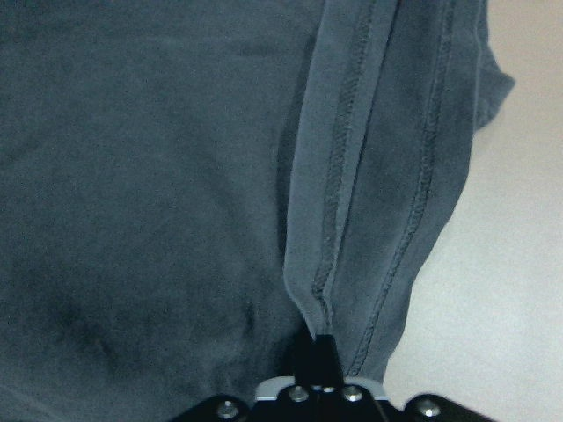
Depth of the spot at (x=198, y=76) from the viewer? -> 206 millimetres.
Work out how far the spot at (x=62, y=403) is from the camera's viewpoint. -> 178 millimetres.
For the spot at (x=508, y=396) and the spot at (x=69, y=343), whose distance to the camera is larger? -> The spot at (x=508, y=396).
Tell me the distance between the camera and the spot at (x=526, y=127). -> 241 millimetres.
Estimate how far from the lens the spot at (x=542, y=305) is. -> 224 millimetres.
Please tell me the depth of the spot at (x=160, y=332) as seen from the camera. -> 188 millimetres.
